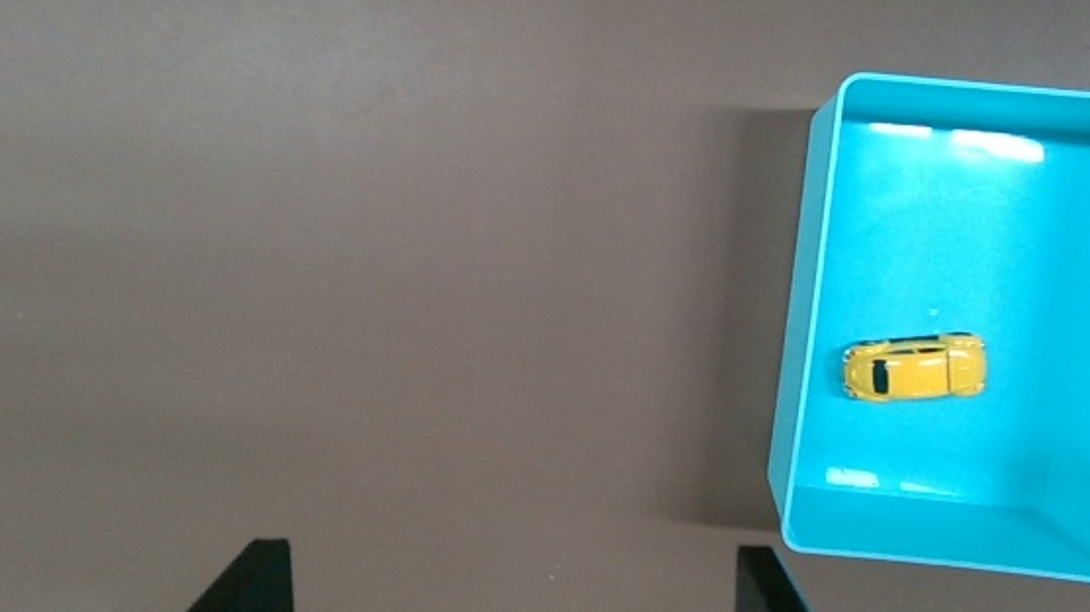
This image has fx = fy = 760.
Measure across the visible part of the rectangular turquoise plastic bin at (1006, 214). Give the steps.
True size ~ 31.8 cm
Opposite edges: (960, 566), (1010, 87)
Size in the image = sqrt((1010 - 960)**2 + (566 - 87)**2) = 482 px
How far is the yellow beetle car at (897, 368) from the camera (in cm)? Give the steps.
True size ~ 10.3 cm
Opposite edges: (843, 372), (986, 362)
Size in the image = sqrt((986 - 843)**2 + (372 - 362)**2) = 143 px
Depth = focal length * true size / size in the image = 760 * 10.3 / 143 = 54.7 cm
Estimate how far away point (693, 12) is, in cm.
57.9
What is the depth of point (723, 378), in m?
0.603
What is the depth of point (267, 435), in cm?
62.8
